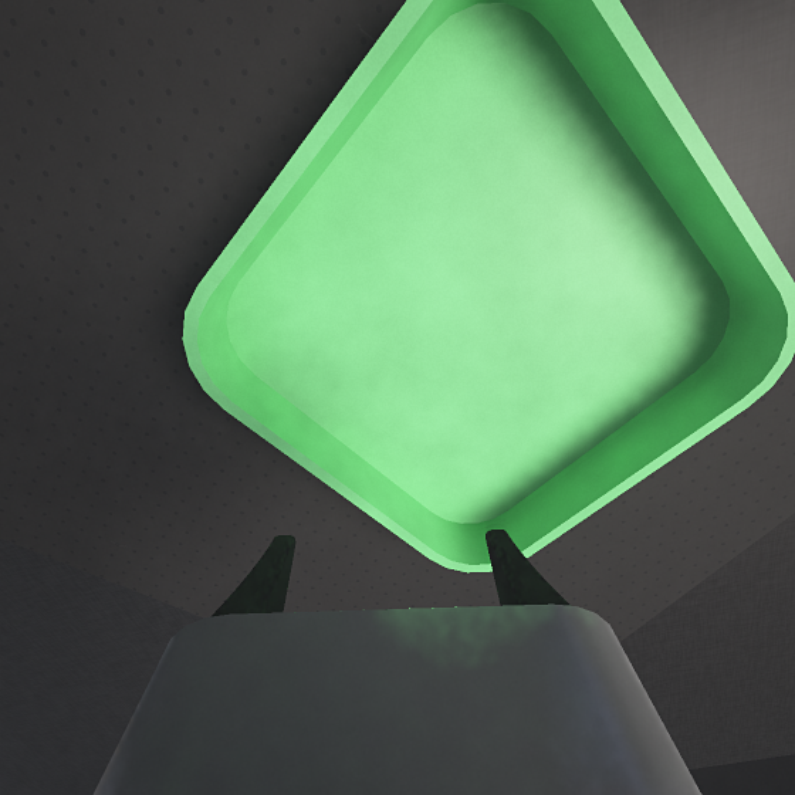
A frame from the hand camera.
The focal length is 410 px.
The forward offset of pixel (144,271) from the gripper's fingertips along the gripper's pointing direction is 11 centimetres.
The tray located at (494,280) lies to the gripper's right.
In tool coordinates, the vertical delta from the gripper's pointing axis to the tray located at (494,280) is 6 centimetres up.
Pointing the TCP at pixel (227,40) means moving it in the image up.
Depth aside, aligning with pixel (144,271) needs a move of 12 centimetres to the left and 7 centimetres up.
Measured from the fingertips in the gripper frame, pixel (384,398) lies 0 centimetres to the left, 0 centimetres up and 10 centimetres forward.
